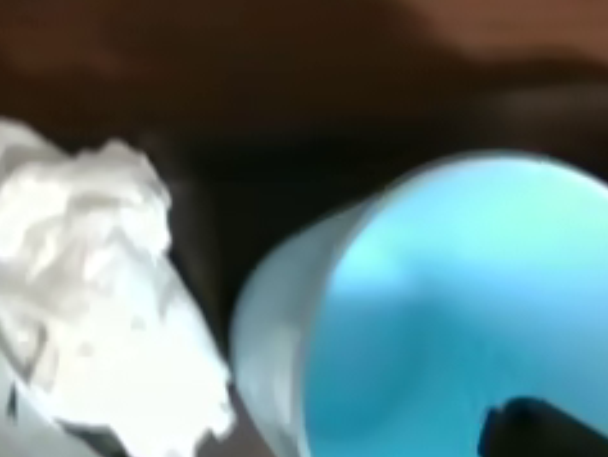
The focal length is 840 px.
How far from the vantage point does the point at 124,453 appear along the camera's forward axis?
0.625 feet

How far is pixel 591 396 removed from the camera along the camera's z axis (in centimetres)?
17.1

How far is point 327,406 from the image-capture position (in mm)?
219

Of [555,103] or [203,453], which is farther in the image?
[555,103]

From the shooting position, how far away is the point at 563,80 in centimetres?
25.5

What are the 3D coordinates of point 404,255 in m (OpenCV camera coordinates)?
(0.024, 0.006, 0.219)

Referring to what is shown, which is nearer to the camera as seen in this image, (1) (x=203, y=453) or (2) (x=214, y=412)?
(2) (x=214, y=412)

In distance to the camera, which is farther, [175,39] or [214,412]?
[175,39]

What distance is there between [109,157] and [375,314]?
8.1 centimetres

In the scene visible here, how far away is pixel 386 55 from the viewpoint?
0.780 feet

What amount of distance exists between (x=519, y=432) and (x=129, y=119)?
0.142 meters

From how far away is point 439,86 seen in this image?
0.242 m

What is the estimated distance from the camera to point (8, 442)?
0.172 meters

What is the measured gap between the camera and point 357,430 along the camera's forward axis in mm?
216

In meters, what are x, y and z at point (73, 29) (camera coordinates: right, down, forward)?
(-0.060, -0.052, 0.209)

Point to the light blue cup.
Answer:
[491,365]

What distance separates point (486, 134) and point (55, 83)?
0.120 metres
